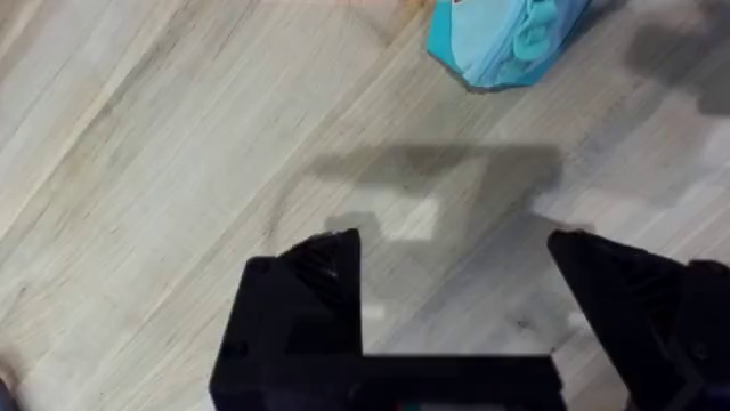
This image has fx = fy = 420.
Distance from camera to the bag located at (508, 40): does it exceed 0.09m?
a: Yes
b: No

a

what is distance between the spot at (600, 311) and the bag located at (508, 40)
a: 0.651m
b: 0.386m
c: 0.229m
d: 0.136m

d

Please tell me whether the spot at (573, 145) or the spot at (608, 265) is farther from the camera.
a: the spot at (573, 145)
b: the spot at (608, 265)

a

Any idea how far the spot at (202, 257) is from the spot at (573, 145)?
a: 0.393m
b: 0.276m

b

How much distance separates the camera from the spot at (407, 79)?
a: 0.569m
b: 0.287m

b

